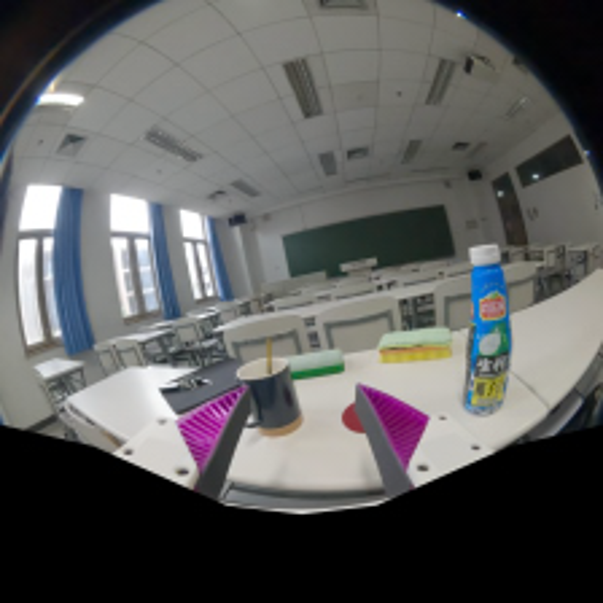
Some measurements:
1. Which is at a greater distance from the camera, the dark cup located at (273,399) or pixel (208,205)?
pixel (208,205)
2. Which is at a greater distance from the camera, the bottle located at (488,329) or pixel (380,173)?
pixel (380,173)
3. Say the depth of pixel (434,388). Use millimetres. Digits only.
304
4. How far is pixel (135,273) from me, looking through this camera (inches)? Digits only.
126.6
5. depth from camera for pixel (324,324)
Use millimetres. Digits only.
1171
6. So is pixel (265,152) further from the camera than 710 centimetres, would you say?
No
